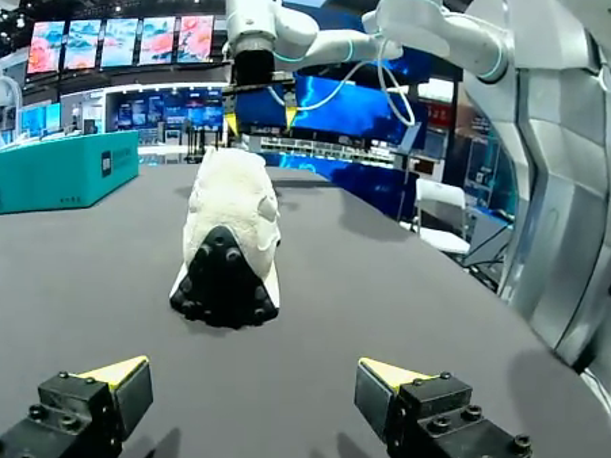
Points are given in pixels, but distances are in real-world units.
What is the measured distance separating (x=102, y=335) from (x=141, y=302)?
5.1 cm

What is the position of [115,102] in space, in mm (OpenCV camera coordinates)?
(-3418, -2525, 4151)

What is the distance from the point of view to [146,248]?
0.31 m

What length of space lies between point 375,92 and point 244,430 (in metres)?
2.88

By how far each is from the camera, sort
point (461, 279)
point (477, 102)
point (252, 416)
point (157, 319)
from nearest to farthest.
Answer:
point (252, 416) < point (157, 319) < point (461, 279) < point (477, 102)

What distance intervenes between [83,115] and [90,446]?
5947 millimetres

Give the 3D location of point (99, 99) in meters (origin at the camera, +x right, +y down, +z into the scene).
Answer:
(-3.637, -2.550, 3.890)

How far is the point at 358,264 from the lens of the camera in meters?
0.34

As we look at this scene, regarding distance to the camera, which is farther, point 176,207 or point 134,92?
point 134,92

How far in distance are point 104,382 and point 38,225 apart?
48.0cm

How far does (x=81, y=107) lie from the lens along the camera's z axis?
3.78 meters

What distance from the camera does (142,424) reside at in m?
0.11

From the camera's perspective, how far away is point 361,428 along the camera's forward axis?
13.2 cm

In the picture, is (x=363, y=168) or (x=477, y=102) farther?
(x=363, y=168)

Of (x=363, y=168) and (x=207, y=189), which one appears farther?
(x=363, y=168)

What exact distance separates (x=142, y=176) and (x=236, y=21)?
528 mm

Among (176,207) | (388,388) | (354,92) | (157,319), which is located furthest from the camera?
(354,92)

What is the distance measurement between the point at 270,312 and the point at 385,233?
31.6 cm

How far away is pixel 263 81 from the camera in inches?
18.41

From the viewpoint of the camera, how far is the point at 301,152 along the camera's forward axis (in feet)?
8.69

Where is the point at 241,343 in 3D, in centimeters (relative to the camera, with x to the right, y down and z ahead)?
(-4.4, 8.1, 18.8)

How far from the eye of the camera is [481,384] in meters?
0.17

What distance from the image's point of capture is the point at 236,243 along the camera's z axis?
188 millimetres
